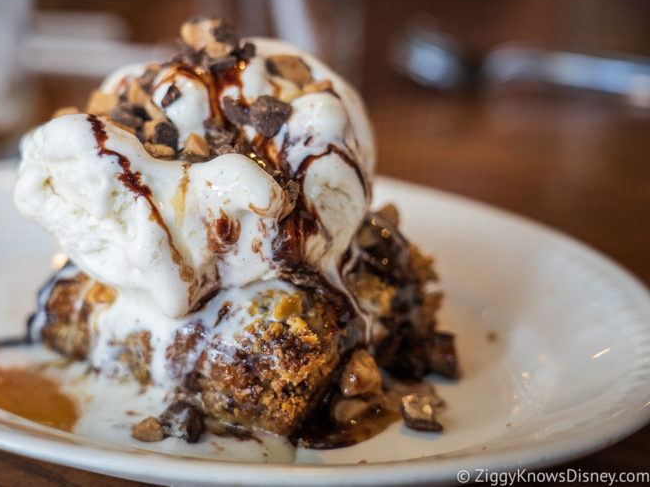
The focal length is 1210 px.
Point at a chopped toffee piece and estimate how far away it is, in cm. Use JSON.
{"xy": [289, 68], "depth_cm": 34.2}
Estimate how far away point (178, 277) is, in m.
0.306
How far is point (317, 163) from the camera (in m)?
0.324
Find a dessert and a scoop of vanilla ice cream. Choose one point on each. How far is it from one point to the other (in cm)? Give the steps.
Dessert: at (234, 247), depth ~ 31.3 cm
Scoop of vanilla ice cream: at (204, 198), depth ~ 30.6 cm
Gap across the image ~ 1.5 cm
Depth gap = 31.3 - 30.6 = 0.7 cm
Total distance = sqrt(gap across the image**2 + depth gap**2) = sqrt(1.5**2 + 0.7**2) = 1.7 cm
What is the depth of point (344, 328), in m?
0.324
